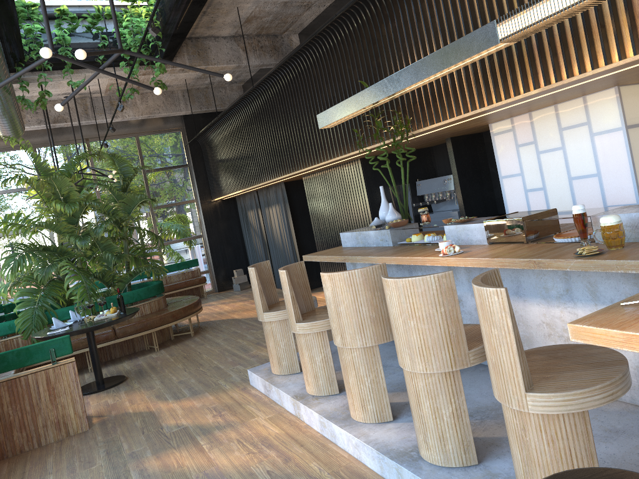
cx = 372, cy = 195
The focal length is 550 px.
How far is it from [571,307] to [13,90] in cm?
696

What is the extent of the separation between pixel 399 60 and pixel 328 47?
1430mm

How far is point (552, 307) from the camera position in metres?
3.42

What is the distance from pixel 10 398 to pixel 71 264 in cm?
351

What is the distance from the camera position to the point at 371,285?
11.2ft

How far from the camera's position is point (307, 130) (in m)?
7.49

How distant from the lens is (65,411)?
4.78 meters

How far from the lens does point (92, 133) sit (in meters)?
11.5

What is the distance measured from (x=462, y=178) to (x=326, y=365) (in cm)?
346

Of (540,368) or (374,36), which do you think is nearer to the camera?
(540,368)

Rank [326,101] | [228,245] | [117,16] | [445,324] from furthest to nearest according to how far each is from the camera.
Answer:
[228,245] > [117,16] > [326,101] > [445,324]

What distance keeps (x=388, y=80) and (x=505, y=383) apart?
2930 mm

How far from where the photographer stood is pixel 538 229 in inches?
134

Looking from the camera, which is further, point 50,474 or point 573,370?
point 50,474

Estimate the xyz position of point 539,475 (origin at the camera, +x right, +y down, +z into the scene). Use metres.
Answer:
(0.65, 1.08, 2.14)

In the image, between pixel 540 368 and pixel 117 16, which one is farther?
pixel 117 16

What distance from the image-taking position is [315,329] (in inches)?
159

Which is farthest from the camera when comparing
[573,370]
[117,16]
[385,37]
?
[117,16]

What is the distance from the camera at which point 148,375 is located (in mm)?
6298

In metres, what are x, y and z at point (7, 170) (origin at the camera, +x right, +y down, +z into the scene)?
(-7.13, -0.48, 10.84)

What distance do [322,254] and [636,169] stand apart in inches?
114

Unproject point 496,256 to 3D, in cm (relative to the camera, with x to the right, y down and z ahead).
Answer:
(73, 36, 325)

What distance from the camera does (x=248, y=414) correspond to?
175 inches
